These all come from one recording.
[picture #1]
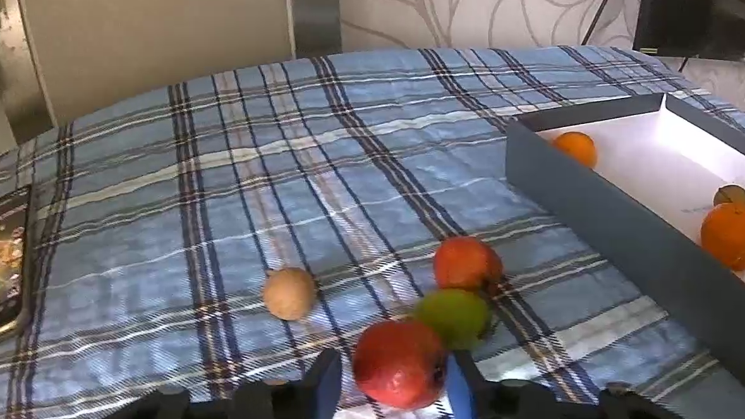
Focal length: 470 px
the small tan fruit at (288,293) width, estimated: 25 mm
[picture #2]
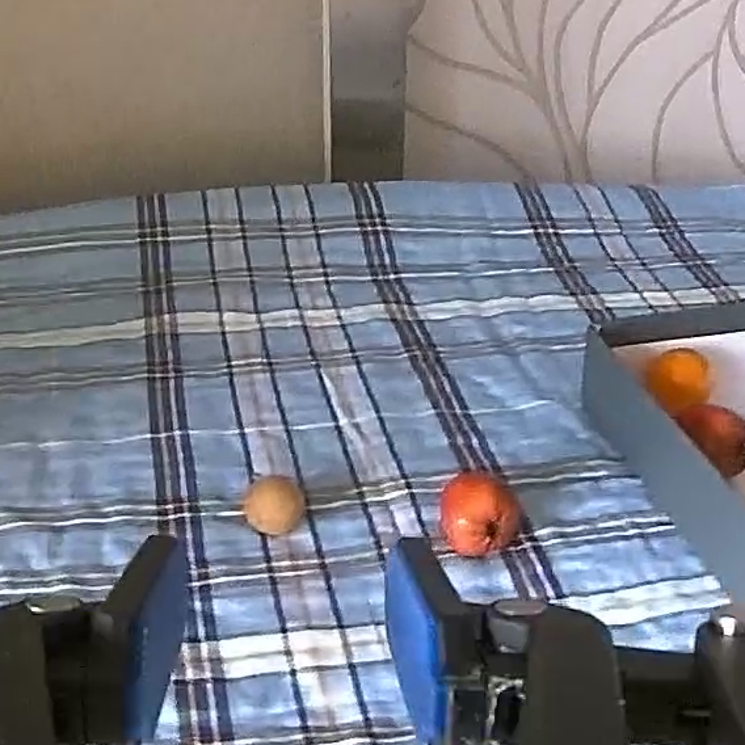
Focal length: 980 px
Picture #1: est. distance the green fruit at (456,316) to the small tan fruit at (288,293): 72 mm
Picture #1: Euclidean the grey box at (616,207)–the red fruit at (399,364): 141 mm
